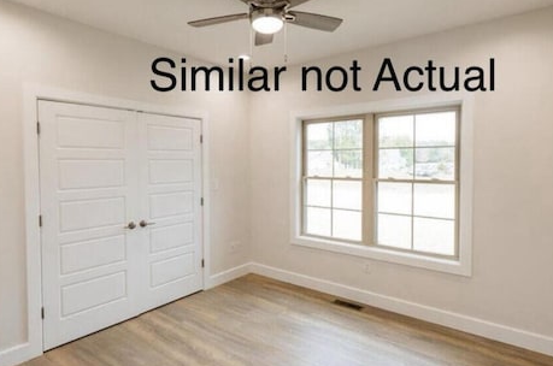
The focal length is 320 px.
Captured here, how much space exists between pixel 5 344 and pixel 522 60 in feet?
15.0

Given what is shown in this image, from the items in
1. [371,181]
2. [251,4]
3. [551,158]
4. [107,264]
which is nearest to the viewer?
[251,4]

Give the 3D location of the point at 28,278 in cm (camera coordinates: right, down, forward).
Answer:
(-193, 74, 250)

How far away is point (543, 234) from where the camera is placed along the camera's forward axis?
259cm

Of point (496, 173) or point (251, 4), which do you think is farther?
point (496, 173)

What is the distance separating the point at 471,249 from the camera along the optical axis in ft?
9.52

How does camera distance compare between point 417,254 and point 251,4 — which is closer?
point 251,4

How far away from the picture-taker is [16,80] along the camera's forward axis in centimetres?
239

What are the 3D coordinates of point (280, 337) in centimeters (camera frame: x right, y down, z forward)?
(3, 134, 283)

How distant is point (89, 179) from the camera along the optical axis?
9.28 ft

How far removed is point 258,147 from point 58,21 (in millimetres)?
2483

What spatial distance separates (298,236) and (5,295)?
2841 millimetres

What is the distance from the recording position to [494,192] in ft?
9.12

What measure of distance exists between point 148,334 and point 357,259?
2.21m

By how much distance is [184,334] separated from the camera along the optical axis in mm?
2893

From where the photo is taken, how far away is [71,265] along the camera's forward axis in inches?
109

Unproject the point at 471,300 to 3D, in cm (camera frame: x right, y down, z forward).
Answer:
(174, 104, 293)

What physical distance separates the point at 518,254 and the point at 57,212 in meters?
3.83

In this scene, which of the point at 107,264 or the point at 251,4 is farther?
the point at 107,264

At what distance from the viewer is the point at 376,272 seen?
11.4 feet

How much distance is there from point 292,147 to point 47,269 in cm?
273

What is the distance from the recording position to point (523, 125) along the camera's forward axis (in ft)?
8.60

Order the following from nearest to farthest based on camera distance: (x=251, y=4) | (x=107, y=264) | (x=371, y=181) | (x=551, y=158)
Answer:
(x=251, y=4)
(x=551, y=158)
(x=107, y=264)
(x=371, y=181)
